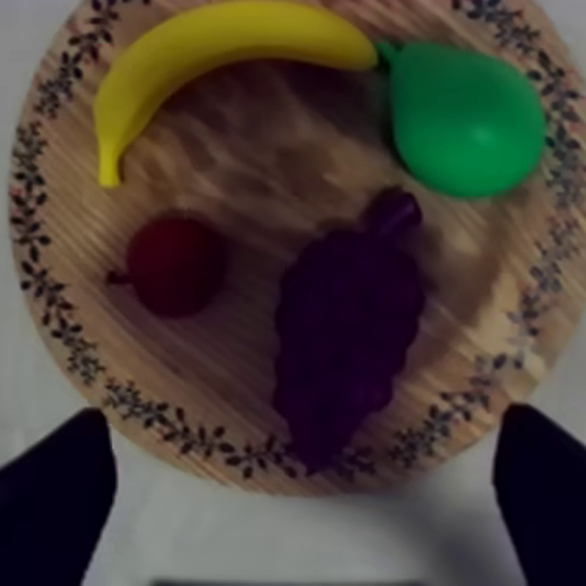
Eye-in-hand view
(1) I'd like to know the width of the small red fruit near (172, 265). Round it.
Solution: Just about 5 cm.
(2) Measure how far the small red fruit near (172, 265) and the green pear near (465, 117) are from each other. Round it.
Solution: Looks like 14 cm.
(3) I want the one farther from the camera, the small red fruit near (172, 265) or the green pear near (465, 117).
Solution: That would be the small red fruit.
(4) Please determine how far apart the yellow banana near (211, 53) and the round wooden board near (522, 298) are. Round it.
Solution: About 19 cm.
